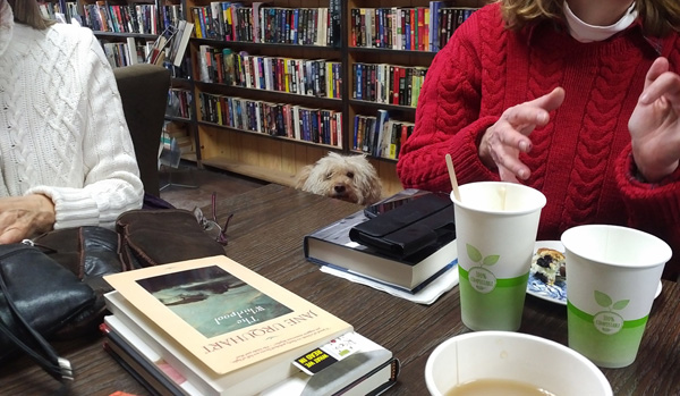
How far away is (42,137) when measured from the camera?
1.05 m

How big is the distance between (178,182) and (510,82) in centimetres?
322

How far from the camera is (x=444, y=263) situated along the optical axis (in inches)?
30.5

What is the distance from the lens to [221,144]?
4305mm

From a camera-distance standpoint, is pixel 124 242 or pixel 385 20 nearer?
pixel 124 242

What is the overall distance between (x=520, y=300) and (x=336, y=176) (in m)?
1.92

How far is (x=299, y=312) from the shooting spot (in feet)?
1.92

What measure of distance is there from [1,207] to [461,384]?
2.62ft

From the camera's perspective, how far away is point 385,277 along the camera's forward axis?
748 millimetres

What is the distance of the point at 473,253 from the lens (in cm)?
57

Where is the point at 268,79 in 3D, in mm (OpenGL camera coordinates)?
(-488, 800, -3578)

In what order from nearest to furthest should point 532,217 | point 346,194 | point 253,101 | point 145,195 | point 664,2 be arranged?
point 532,217, point 664,2, point 145,195, point 346,194, point 253,101

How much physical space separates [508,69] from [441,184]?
10.3 inches

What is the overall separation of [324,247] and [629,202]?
18.2 inches

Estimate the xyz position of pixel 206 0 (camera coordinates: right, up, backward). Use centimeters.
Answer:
(-98, 145, -387)

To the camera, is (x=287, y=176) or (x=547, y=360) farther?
(x=287, y=176)

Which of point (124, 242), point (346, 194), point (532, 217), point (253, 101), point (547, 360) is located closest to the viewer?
point (547, 360)

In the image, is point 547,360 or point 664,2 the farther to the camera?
point 664,2

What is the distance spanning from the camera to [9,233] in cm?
85

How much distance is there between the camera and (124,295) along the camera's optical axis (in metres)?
0.59

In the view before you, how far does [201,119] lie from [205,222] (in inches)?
133

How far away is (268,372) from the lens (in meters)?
0.49

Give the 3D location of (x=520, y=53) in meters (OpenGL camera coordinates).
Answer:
(0.35, 0.28, -1.03)
